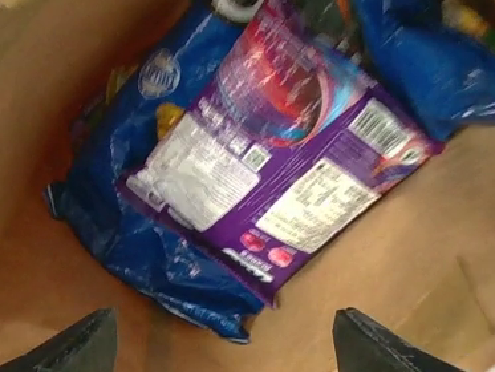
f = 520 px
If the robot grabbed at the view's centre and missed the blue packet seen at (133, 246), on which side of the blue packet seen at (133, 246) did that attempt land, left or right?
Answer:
right
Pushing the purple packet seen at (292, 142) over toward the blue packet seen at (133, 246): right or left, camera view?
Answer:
left
